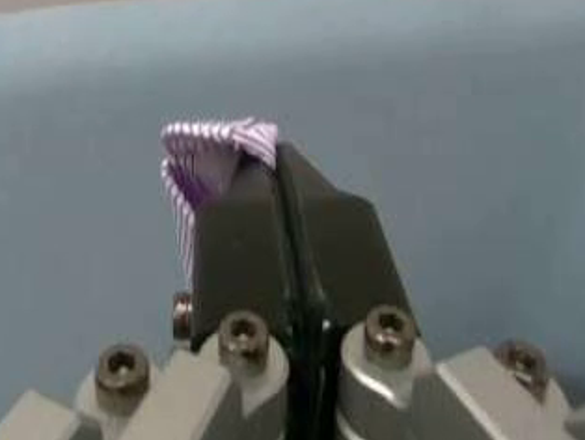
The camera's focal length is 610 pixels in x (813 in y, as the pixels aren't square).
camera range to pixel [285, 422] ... 9.5 cm
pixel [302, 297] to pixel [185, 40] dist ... 50.1 cm
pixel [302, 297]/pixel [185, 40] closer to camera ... pixel [302, 297]
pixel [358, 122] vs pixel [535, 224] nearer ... pixel [358, 122]
